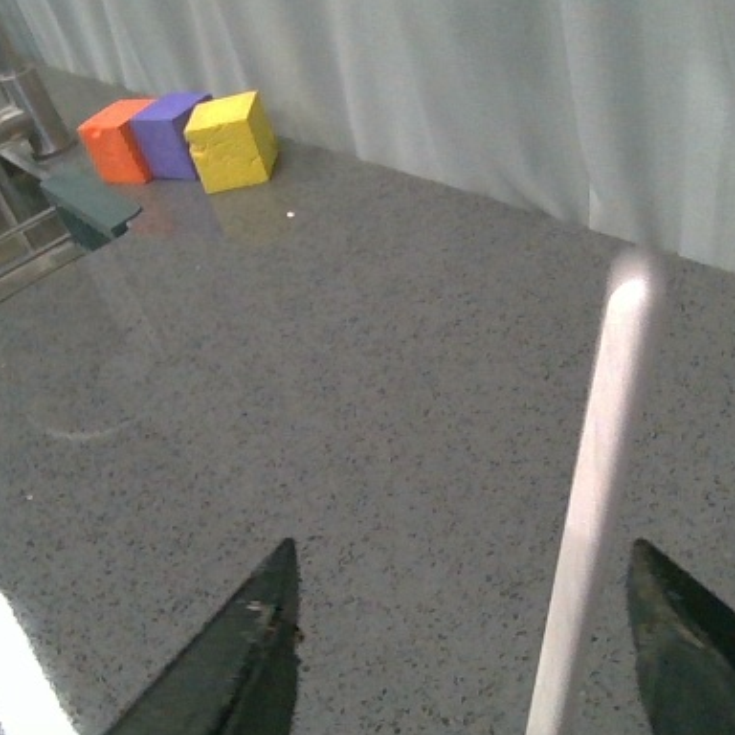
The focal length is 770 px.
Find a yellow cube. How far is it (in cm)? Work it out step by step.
Pixel: (230, 138)
Opposite edges: (218, 98), (244, 184)
Apparent span = sqrt((244 - 218)**2 + (184 - 98)**2) = 90 px
Real span ~ 8.3 cm
Distance from the camera = focal length * real span / apparent span = 770 * 8.3 / 90 = 71.0 cm
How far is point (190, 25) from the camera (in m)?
0.789
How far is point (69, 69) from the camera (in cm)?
119.1
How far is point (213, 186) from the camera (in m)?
0.710
